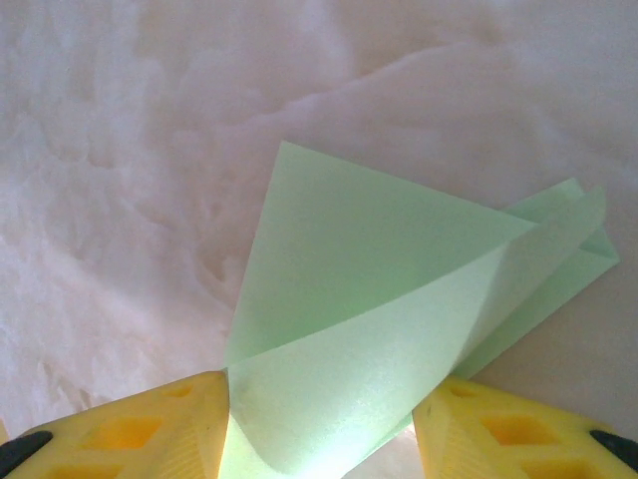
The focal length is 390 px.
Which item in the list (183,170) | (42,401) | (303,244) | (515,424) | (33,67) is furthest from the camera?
(42,401)

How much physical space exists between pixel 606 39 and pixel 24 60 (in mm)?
223

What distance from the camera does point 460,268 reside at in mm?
79

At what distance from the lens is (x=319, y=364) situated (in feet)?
0.331

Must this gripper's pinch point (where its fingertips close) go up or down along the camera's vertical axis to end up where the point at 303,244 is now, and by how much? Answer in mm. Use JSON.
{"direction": "up", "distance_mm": 35}

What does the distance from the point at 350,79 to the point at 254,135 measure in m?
0.033

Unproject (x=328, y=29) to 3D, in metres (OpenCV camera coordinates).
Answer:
(0.002, -0.053, 0.097)

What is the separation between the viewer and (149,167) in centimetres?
14.1

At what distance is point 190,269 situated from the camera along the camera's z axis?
5.30 inches

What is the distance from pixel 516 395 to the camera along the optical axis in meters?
0.076

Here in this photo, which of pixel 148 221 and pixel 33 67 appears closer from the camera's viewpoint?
pixel 148 221

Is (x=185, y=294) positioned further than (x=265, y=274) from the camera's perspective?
Yes

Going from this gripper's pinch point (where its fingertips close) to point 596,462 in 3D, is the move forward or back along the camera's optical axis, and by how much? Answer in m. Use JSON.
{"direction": "back", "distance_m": 0.037}

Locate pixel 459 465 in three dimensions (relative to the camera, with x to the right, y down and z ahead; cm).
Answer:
(2.4, 3.8, 6.7)

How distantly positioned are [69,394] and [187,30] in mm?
180

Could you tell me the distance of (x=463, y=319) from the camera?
80 millimetres

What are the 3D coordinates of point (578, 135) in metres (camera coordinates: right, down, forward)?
(0.049, -0.020, 0.073)

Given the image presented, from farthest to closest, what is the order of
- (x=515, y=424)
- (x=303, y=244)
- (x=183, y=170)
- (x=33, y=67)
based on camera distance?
(x=33, y=67), (x=183, y=170), (x=303, y=244), (x=515, y=424)

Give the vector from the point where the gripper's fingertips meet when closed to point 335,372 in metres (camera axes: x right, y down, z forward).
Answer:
(0.003, -0.003, 0.004)

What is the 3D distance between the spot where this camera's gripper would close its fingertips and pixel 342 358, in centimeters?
0.9

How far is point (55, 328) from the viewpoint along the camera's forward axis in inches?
7.63

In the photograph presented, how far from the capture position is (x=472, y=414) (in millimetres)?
69

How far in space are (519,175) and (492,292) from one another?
0.024 metres

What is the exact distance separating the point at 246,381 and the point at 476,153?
0.092 metres

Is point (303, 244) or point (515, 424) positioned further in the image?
point (303, 244)

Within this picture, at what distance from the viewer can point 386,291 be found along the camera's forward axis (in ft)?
0.301

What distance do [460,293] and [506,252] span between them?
1.2 centimetres
